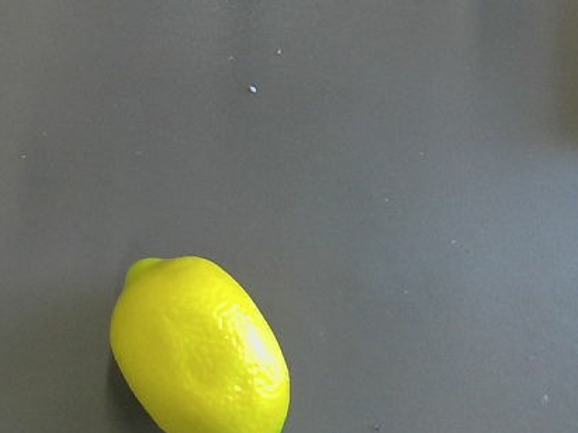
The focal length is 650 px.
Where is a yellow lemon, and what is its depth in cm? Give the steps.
Position in the image: (203, 356)
Edge pixels: (139, 401), (264, 318)
Apparent size = sqrt((264 - 139)^2 + (401 - 318)^2) = 150 px
Physical size: about 5.9 cm
Distance from the camera = focal length * physical size / apparent size = 650 * 5.9 / 150 = 25.6 cm
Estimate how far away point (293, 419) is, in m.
0.300
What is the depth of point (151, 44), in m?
0.327
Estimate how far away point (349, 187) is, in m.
0.316
